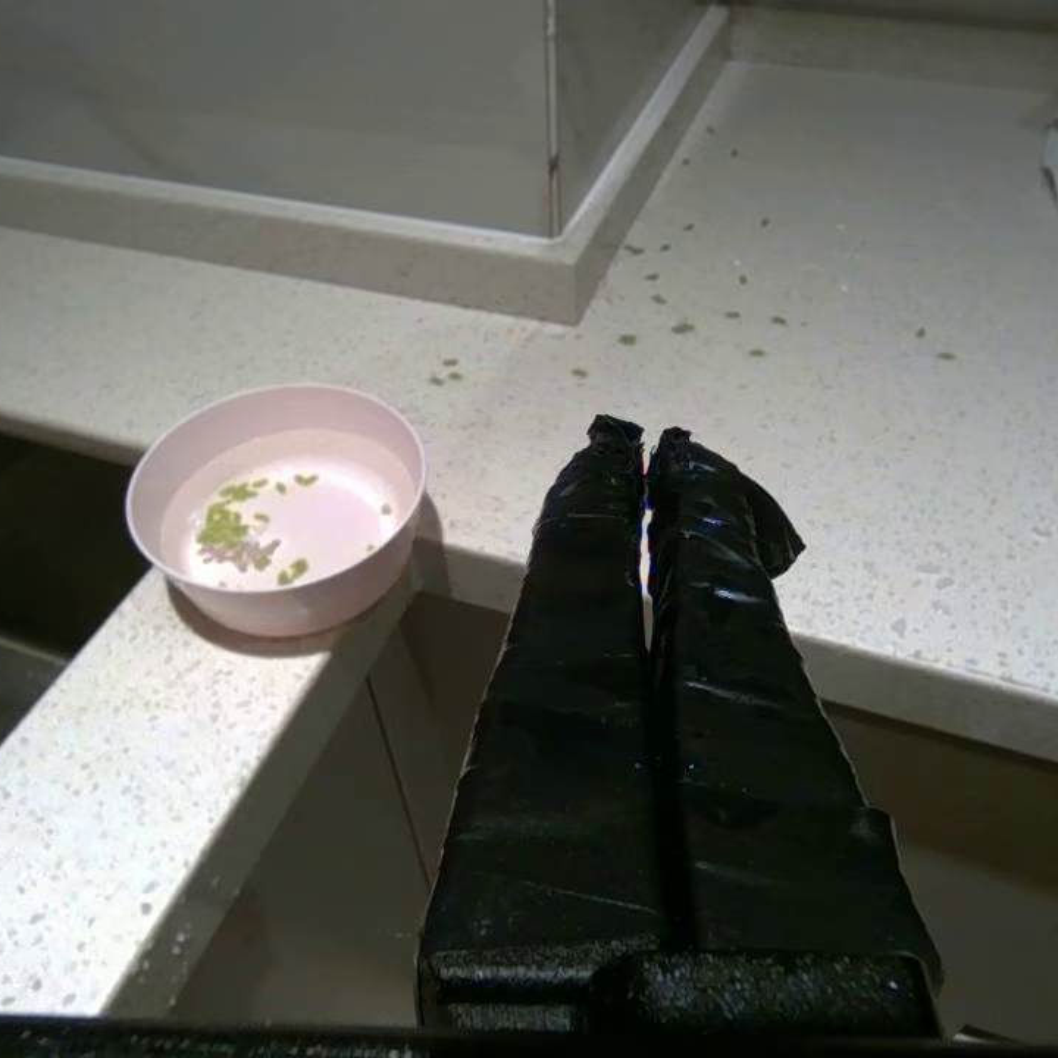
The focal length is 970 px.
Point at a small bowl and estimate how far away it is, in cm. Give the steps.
Position in the image: (278, 487)
Edge pixels: (127, 510), (416, 510)
Apparent size = 416 - 127 = 289 px
Physical size ≈ 11.7 cm
Depth = focal length · physical size / apparent size = 970 · 11.7 / 289 = 39.3 cm
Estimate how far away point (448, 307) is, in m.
0.558
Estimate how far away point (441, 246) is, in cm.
53.7
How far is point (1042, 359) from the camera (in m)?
0.512
